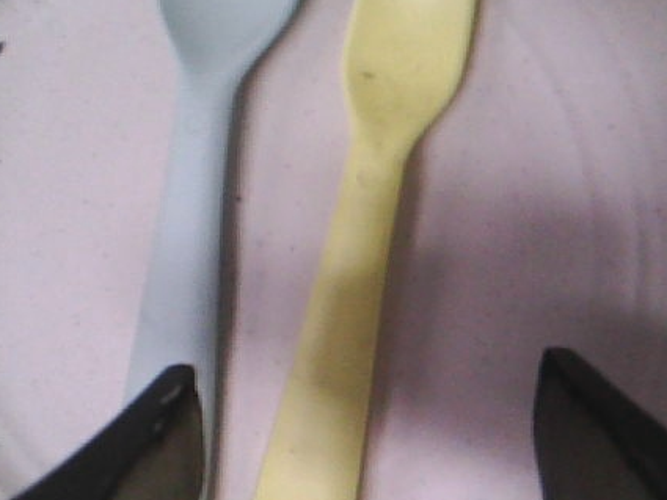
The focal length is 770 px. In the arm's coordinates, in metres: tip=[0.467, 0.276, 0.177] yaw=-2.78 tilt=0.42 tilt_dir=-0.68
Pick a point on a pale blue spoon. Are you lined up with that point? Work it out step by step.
Pale blue spoon: pixel (215, 83)
Where the gripper would land: (428, 360)
Gap right in the image ≈ -0.040 m
Gap up in the image ≈ 0.058 m
Image right, in the arm's axes = (cos(yaw), sin(yaw)) = (cos(-2.78), sin(-2.78)) = (-0.935, -0.354)
Image up, in the arm's axes = (-sin(yaw), cos(yaw)) = (0.354, -0.935)
Move = gap right × image right + gap up × image up = -0.040 × (-0.935, -0.354) + 0.058 × (0.354, -0.935) = (0.058, -0.040) m
Target = tip + move = (0.467, 0.276) + (0.058, -0.040) = (0.525, 0.236) m
Length of the move = √(0.058² + (-0.040)²) = 0.070 m
Lined up (within 0.02 m)? 0.070 ≥ 0.02, so no
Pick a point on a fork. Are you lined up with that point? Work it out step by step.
Fork: pixel (369, 240)
Where the gripper would land: (428, 360)
Gap right in the image ≈ -0.010 m
Gap up in the image ≈ 0.025 m
Image right, in the arm's axes = (cos(yaw), sin(yaw)) = (cos(-2.78), sin(-2.78)) = (-0.935, -0.354)
Image up, in the arm's axes = (-sin(yaw), cos(yaw)) = (0.354, -0.935)
Move = gap right × image right + gap up × image up = -0.010 × (-0.935, -0.354) + 0.025 × (0.354, -0.935) = (0.018, -0.020) m
Target = tip + move = (0.467, 0.276) + (0.018, -0.020) = (0.485, 0.256) m
Length of the move = √(0.018² + (-0.020)²) = 0.027 m
Lined up (within 0.02 m)? 0.027 ≥ 0.02, so no
